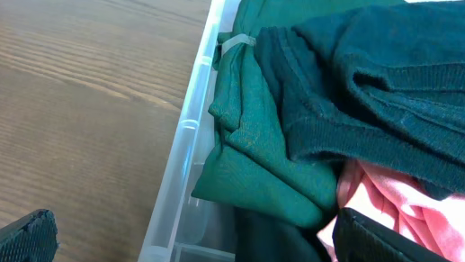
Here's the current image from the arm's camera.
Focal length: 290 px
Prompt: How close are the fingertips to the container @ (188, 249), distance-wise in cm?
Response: About 14.2 cm

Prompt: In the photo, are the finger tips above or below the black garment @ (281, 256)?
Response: Above

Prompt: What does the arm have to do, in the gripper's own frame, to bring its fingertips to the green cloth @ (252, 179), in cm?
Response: Right by 3.4 cm, down by 2.3 cm and forward by 5.4 cm

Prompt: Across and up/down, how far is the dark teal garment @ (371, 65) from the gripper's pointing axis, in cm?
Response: Right by 8.4 cm and up by 3.7 cm

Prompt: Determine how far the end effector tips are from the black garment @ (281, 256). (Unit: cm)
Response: About 9.1 cm

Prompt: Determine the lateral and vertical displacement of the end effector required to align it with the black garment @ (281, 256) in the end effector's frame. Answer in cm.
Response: Right by 5.1 cm and down by 6.4 cm

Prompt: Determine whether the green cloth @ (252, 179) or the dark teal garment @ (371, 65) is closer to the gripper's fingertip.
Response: The green cloth

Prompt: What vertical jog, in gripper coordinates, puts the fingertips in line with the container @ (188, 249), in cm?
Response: Down by 11.4 cm

